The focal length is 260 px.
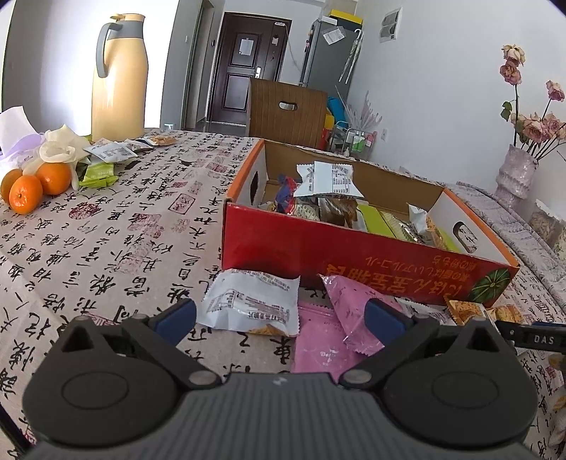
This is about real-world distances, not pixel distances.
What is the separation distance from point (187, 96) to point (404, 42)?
9.053ft

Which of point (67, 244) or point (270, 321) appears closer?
point (270, 321)

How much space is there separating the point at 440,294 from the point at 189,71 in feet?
11.943

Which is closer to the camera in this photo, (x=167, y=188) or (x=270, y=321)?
(x=270, y=321)

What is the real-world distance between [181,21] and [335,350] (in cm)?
313.7

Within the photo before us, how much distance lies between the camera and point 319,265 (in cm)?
21.4

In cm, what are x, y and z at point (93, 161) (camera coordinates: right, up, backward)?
(-29.4, 11.7, -32.5)

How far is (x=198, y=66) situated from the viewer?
316.0 cm

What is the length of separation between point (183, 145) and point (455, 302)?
0.565 m

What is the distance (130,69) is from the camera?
41.8 cm

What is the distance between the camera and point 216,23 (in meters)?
3.212

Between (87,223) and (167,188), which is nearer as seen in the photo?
(87,223)

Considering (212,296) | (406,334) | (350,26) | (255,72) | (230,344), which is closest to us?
(406,334)

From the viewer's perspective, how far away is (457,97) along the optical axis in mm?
1008

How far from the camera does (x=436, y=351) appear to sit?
80 millimetres

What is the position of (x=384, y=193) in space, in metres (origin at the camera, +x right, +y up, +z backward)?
(0.170, 0.070, -0.410)

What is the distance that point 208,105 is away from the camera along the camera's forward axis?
4102mm

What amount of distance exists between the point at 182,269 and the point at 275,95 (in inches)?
43.02

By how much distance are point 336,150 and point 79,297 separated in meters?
2.244

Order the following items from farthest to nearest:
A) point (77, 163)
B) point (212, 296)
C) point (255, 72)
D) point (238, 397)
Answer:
point (255, 72) → point (77, 163) → point (212, 296) → point (238, 397)

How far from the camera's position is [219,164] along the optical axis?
1.481 ft

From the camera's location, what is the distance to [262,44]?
368.5 cm

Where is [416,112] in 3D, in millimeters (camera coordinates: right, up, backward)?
(870, 792, -1401)
